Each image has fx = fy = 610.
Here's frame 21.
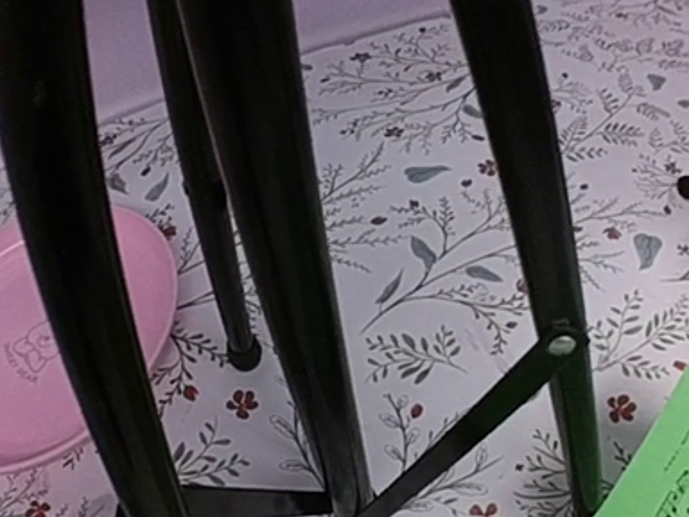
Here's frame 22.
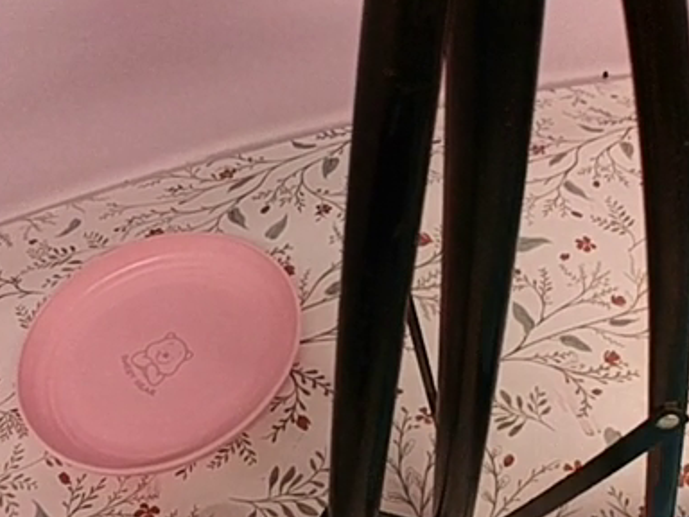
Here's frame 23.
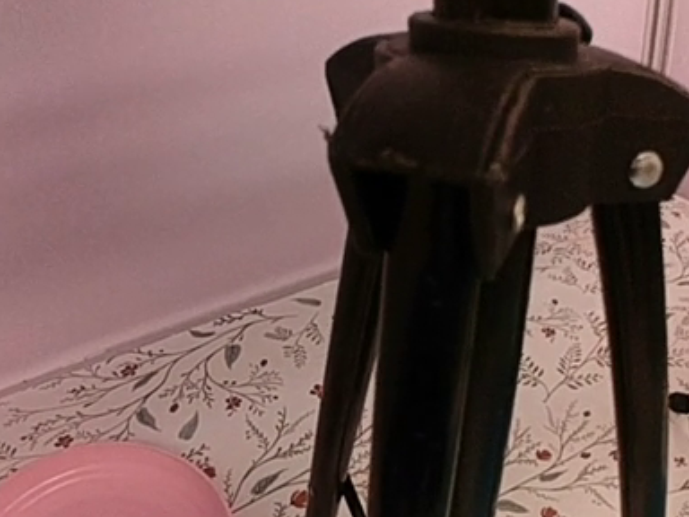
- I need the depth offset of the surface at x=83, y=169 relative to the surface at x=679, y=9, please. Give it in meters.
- Roughly -0.250 metres.
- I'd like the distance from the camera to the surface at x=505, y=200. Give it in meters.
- About 0.067 metres.
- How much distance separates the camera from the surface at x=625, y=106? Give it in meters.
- 0.081 metres, roughly.
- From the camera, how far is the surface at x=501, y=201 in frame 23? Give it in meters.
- I'd estimate 0.067 metres.
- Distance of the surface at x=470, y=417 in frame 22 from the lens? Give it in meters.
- That's 0.186 metres.
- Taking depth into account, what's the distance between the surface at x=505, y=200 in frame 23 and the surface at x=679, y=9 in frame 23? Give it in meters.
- roughly 0.877 metres
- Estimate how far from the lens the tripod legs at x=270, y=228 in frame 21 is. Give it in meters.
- Depth: 0.124 metres.
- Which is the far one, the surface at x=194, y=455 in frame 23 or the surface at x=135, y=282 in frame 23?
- The surface at x=135, y=282 in frame 23 lies farther out.
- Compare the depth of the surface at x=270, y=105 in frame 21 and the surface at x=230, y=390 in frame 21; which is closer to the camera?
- The surface at x=270, y=105 in frame 21, I think.
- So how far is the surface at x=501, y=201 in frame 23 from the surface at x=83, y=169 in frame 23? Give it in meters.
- Roughly 0.483 metres in a straight line.
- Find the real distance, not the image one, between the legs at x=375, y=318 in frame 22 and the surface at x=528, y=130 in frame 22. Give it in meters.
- Roughly 0.052 metres in a straight line.
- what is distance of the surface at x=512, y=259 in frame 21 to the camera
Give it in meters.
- I'd estimate 0.363 metres.
